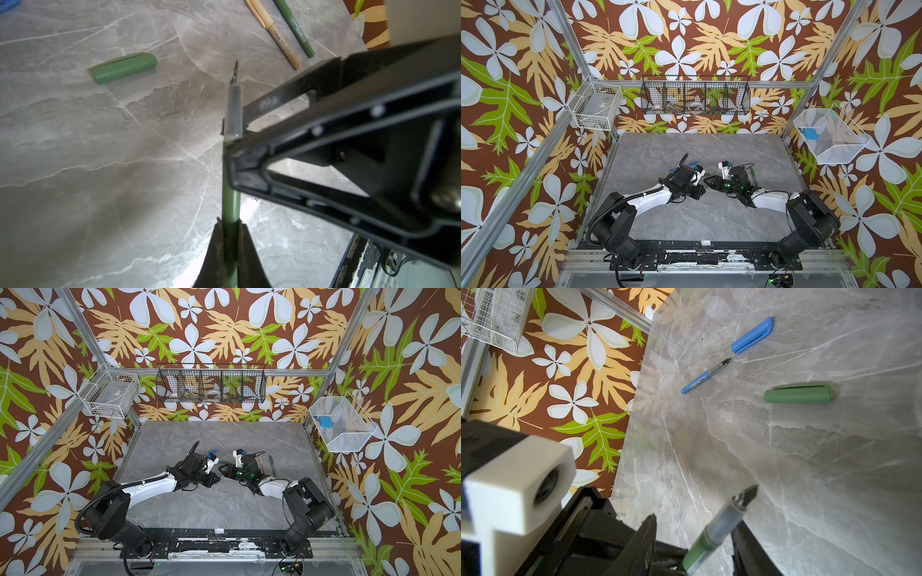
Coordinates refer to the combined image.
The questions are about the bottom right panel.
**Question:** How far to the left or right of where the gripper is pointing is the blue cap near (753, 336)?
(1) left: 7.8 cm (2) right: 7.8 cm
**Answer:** 2

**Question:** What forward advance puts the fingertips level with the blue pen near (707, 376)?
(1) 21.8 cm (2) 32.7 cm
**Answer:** 1

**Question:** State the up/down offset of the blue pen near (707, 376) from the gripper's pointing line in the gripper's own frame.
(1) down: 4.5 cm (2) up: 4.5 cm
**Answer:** 2

